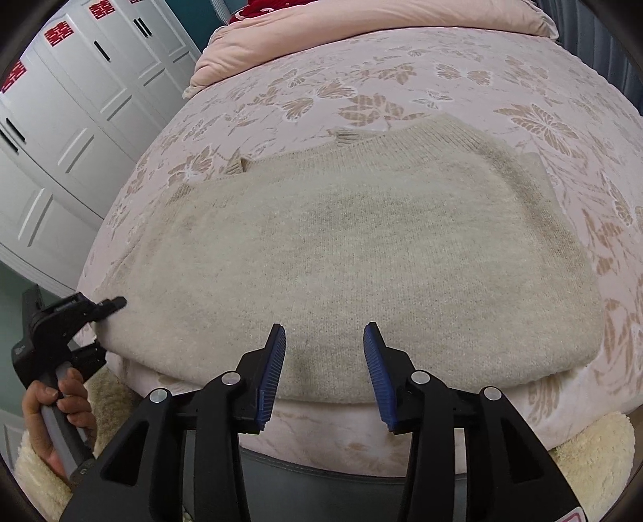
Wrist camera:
(1) Estimate the distance between the camera and point (x=194, y=184). (Unit: centimeters) A rough figure will do. Digits only.
Solution: 31
(2) Measure the straight-line distance from point (x=533, y=216) to the cream knitted sweater located at (x=342, y=249). (Unit: centimeters) A rough figure will do. Digits only.
Solution: 16
(3) What depth does the camera see the bed located at (x=442, y=88) at? (Unit: centimeters) A rough figure will do. Digits only.
Solution: 29
(4) Seen from the camera, which is farther off, point (x=448, y=75) or the cream knitted sweater located at (x=342, y=249)?
Solution: point (x=448, y=75)
(5) How far is point (x=533, y=216) from me, looking through this camera? (Unit: centimeters) A rough figure will do. Digits only.
Solution: 14
(6) What's the z-distance of point (x=305, y=450) from the camera? (Unit: centimeters) A rough figure will do. Digits only.
Solution: 16
(7) From where this photo was taken, how far away is point (x=230, y=121)? (Unit: centimeters) A rough figure will do. Digits only.
Solution: 45
